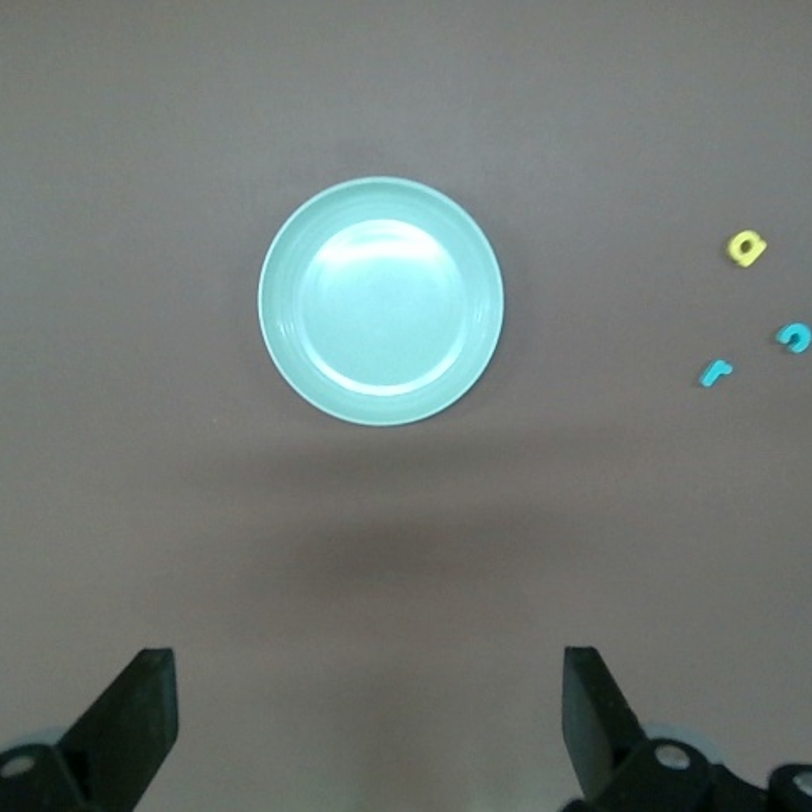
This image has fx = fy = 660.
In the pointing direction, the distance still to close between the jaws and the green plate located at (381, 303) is 39.5 centimeters.
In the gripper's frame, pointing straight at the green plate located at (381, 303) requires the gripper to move up.
